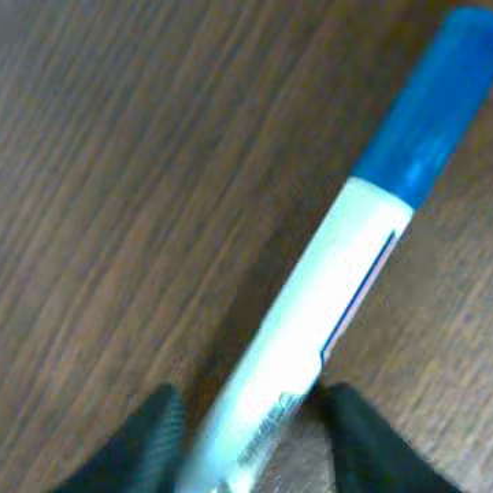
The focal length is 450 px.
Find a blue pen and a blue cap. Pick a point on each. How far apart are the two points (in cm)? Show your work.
Blue pen: pixel (400, 166), depth ~ 8.4 cm
Blue cap: pixel (464, 59), depth ~ 8.3 cm
Offset in the image plane ~ 2.3 cm
Depth offset = 8.4 - 8.3 = 0.1 cm
Distance = sqrt(offset in the image plane**2 + depth offset**2) = sqrt(2.3**2 + 0.1**2) = 2.3 cm
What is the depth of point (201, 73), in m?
0.108
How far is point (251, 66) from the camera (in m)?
0.106
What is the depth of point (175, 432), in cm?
9.0
